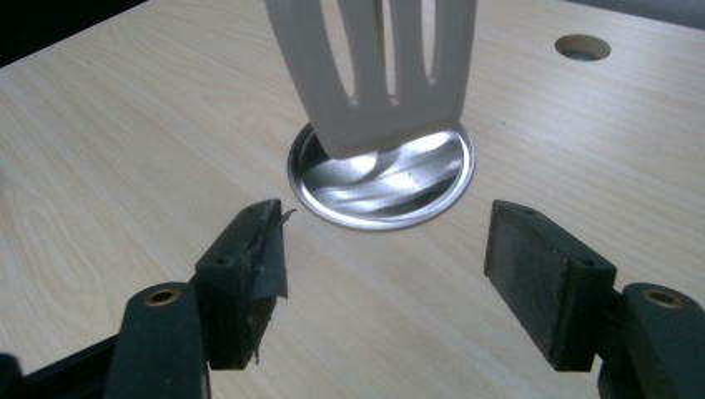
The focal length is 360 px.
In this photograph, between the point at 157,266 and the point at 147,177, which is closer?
the point at 157,266

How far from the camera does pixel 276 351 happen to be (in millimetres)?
210

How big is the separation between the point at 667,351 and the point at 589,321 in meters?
0.017

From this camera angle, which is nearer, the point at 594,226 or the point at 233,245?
the point at 233,245

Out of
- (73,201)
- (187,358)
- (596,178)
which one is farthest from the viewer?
(73,201)

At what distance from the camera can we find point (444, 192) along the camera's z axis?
0.856 feet

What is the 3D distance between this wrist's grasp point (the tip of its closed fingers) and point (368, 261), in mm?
131

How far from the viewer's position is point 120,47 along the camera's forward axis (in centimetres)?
45.5

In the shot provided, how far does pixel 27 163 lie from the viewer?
0.336 metres

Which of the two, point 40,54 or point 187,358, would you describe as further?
point 40,54

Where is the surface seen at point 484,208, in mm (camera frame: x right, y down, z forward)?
(93, 7, 254)

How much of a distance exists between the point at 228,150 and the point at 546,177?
0.258 meters

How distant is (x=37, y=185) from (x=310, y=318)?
0.284 m

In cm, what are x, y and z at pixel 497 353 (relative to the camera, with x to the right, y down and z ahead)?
(8.0, 8.5, 19.7)

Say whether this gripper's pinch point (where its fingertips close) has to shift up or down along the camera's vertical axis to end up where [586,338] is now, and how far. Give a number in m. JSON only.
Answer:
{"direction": "down", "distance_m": 0.021}

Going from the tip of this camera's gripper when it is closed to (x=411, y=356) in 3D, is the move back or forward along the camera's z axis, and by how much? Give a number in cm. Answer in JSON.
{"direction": "forward", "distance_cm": 8.9}

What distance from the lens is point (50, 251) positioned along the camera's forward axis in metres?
0.271

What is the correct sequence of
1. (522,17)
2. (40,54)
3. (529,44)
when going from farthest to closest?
(40,54) → (522,17) → (529,44)

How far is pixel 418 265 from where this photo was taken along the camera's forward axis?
23.3cm

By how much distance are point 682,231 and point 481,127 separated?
150mm

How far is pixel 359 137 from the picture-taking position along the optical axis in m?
0.144

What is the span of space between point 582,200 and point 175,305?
0.881ft

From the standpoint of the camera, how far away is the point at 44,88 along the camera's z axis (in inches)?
16.22

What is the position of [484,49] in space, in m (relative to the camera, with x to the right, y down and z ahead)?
(0.137, -0.155, 0.371)

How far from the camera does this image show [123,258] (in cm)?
26.0

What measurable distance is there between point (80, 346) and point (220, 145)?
7.05 inches

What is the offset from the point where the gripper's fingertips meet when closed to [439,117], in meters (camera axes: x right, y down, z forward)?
(0.027, -0.040, 0.035)
